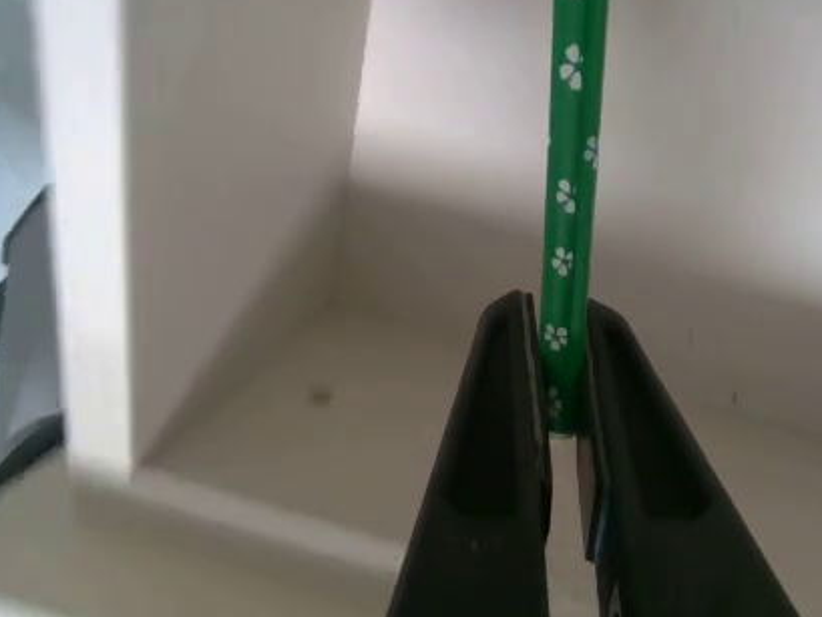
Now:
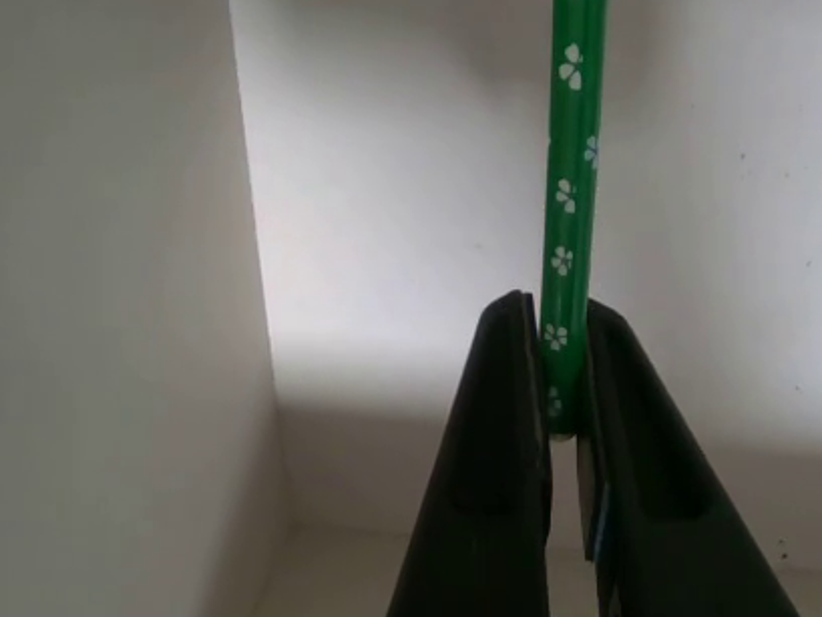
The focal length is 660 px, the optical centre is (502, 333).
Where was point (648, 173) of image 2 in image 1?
[658, 16]
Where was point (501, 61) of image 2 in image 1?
out of view
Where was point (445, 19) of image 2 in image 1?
out of view
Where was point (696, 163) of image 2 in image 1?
[694, 12]
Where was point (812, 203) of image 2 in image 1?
[777, 58]
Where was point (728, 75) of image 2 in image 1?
out of view
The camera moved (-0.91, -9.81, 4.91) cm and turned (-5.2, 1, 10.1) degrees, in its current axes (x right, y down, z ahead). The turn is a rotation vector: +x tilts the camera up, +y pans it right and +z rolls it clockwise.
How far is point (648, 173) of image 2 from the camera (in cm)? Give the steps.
In image 1: (658, 16)
Lens distortion: small
With the camera's turn undone = (658, 16) rotated by (5.2, -1, -10.1) degrees = (588, -83)
Parallax in y = -83 - 173 = -256 px
Pixels from centre = -83 - 333 = -416 px
Depth = (focal length · move down - pixels from centre · move ahead) / parallax = (660 · (-9.81) - (-416) · 4.91) / (-256) = (-6474.6 - (-2042.56)) / (-256) = -4432.04 / (-256) = 17.3 cm
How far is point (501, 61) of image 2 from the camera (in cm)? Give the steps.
In image 1: out of view, so can't triangulate
Depth by eye ≈ 15.9 cm
